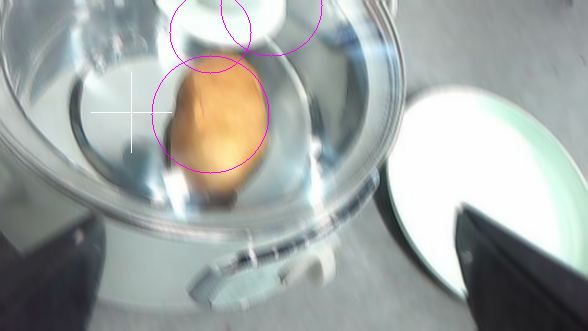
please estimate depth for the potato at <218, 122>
About 33 cm.
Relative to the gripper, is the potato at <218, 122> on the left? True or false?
True.
